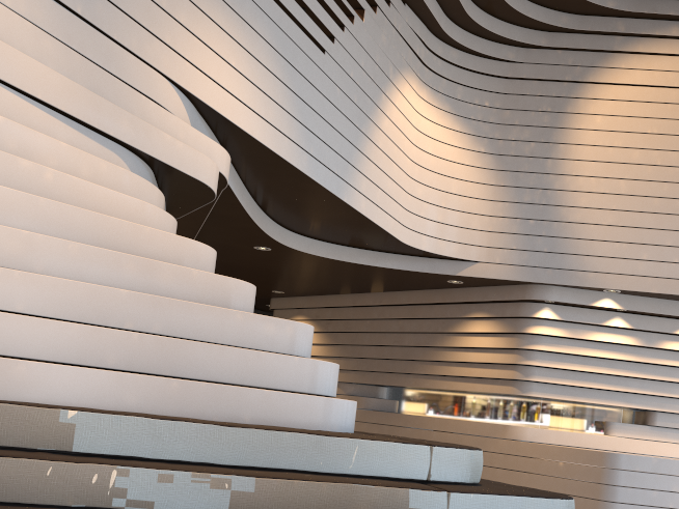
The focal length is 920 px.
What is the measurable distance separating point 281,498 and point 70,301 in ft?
3.99

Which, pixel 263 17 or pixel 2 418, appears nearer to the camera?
pixel 2 418

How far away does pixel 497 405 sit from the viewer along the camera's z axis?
11503 millimetres

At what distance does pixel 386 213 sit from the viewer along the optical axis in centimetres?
936

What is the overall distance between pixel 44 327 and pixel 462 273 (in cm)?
719

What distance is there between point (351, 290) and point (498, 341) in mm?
2565

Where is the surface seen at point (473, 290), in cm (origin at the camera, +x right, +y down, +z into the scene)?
(164, 45, 1117)

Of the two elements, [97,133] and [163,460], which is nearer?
[163,460]

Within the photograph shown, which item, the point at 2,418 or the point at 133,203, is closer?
the point at 2,418

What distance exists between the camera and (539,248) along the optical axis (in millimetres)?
10351

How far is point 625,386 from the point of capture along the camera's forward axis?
10778 mm

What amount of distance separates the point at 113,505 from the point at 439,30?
789cm

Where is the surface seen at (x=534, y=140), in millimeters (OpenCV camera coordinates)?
(2221, -1290, 10591)

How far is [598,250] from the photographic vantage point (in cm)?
1025

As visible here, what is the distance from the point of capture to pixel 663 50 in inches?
413

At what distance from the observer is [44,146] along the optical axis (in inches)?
173

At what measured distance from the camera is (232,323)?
431 cm

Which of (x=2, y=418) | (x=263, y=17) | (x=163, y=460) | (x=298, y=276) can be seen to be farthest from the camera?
(x=298, y=276)

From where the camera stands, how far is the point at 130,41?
5.25m

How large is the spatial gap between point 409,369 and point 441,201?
2.80 m

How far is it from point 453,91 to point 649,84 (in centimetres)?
220

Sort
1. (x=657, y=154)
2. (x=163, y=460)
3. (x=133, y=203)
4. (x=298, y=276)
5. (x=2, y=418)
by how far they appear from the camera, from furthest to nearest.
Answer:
(x=298, y=276), (x=657, y=154), (x=133, y=203), (x=163, y=460), (x=2, y=418)

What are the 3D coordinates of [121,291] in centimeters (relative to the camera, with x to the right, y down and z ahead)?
(-94, 16, 398)
